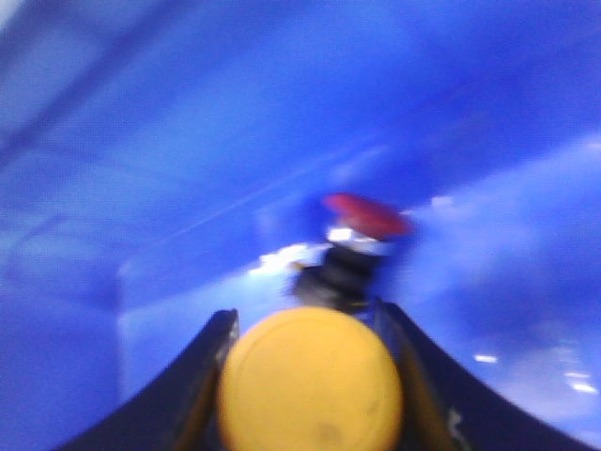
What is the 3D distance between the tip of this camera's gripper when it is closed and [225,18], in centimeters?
10.5

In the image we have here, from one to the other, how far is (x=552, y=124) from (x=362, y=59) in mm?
83

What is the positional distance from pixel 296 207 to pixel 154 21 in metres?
0.137

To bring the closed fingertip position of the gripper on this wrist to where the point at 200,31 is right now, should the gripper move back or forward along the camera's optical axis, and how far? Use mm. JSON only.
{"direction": "forward", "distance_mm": 38}

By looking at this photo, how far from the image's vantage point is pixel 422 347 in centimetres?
9.0

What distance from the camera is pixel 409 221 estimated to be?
0.724ft

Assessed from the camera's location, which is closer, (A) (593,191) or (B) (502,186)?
(A) (593,191)

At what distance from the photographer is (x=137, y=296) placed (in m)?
0.337

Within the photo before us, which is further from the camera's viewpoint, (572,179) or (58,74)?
(572,179)

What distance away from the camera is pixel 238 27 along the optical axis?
0.156 metres

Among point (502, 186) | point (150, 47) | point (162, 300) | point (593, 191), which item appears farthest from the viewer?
point (162, 300)

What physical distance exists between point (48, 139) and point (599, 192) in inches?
8.67

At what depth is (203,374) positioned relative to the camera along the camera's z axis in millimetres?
83

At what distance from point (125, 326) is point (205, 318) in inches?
3.20

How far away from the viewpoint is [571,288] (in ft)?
0.577

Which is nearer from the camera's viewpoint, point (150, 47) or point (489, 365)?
point (150, 47)

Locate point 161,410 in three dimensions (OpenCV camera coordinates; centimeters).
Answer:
(-2.1, 3.0, 7.3)

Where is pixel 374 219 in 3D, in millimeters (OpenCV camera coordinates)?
(32, 2, 196)

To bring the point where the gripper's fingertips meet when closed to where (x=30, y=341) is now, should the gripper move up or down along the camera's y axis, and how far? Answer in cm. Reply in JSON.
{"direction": "down", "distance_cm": 4.6}

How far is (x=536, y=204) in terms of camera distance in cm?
18.9

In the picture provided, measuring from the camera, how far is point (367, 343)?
95 mm

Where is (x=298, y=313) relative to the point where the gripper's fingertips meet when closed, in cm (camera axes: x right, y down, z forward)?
(-0.3, -1.1, -1.6)

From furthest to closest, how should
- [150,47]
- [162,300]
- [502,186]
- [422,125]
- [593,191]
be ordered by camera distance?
[162,300], [422,125], [502,186], [593,191], [150,47]

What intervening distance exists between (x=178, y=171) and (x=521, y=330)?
172mm

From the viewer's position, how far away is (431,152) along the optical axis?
0.220 meters

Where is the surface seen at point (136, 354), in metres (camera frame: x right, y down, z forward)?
(-0.113, 0.098, 0.326)

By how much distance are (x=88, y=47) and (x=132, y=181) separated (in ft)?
0.315
